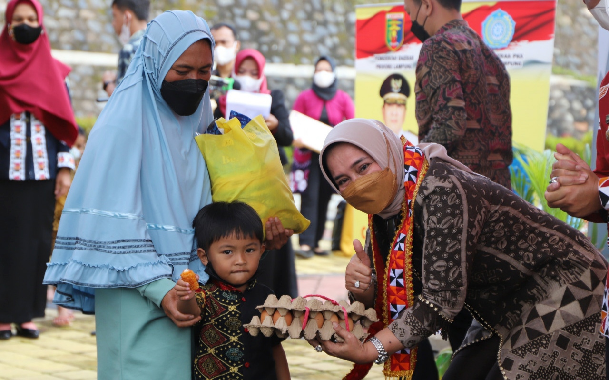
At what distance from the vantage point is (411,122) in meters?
6.38

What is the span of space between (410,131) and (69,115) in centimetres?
294

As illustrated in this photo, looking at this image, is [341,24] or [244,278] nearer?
[244,278]

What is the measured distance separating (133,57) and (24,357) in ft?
9.05

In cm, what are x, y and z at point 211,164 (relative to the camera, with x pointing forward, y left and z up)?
(273, 37, 10)

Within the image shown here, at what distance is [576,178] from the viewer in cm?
221

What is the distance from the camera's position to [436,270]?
7.80 feet

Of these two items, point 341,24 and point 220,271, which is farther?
point 341,24

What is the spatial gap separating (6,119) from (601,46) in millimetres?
3953

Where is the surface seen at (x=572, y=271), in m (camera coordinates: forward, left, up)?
(2.45, -0.95, -0.29)

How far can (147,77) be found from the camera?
262 cm

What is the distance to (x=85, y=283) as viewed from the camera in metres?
2.39

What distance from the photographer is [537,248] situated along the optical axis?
2.46 m

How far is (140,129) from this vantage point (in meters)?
2.50

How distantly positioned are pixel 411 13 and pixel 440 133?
836 mm

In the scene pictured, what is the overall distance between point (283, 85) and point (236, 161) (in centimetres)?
1446

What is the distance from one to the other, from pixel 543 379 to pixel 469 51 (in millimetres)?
1945

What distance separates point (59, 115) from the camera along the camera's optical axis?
502 centimetres

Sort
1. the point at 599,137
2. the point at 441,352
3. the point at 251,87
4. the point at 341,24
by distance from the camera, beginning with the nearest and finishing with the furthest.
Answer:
the point at 599,137, the point at 441,352, the point at 251,87, the point at 341,24

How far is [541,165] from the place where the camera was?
4.63 metres

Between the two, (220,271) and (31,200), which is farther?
(31,200)

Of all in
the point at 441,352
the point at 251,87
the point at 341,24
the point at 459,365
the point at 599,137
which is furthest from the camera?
the point at 341,24

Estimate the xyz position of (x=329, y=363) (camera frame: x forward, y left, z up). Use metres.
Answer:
(4.62, -0.17, -1.16)
